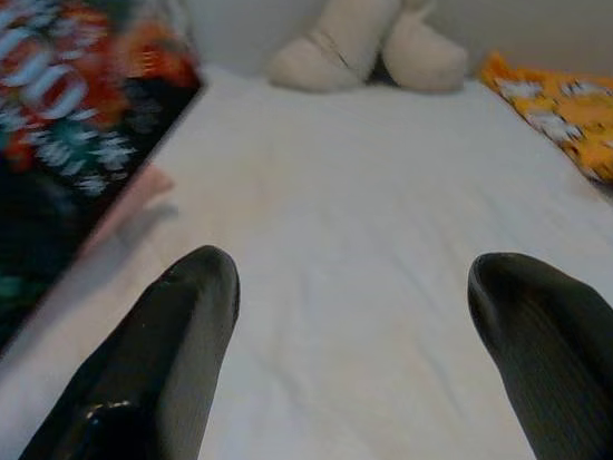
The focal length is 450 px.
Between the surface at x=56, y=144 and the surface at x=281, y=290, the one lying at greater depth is the surface at x=281, y=290.
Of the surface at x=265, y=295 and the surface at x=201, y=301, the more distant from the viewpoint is the surface at x=265, y=295.
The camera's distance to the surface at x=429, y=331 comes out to 357 mm.
